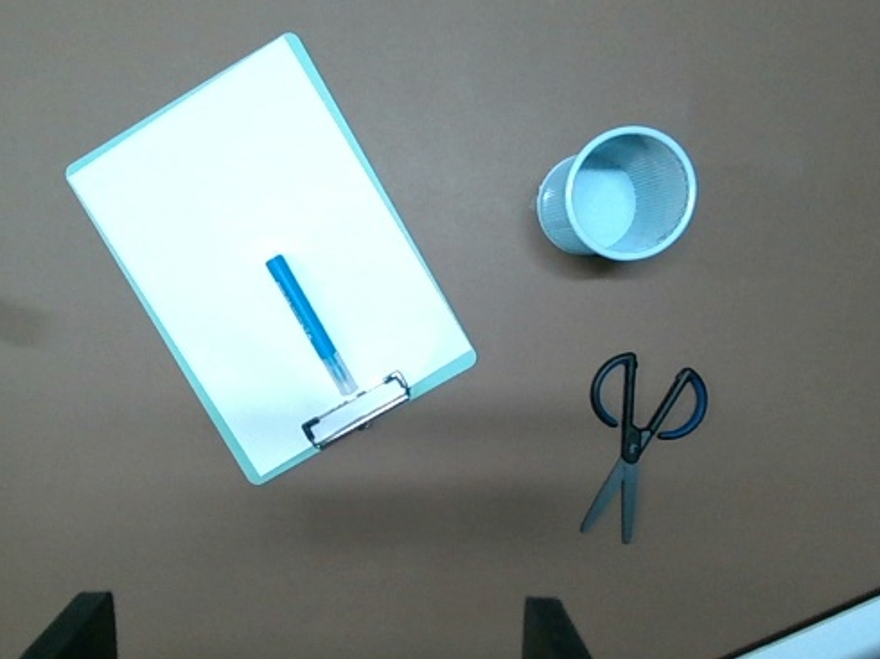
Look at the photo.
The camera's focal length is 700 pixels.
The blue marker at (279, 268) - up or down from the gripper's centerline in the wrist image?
Up from the camera's view.
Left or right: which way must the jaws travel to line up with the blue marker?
Hmm, left.
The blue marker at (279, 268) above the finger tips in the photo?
Yes.
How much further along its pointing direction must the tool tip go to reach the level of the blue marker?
Something like 16.3 inches.
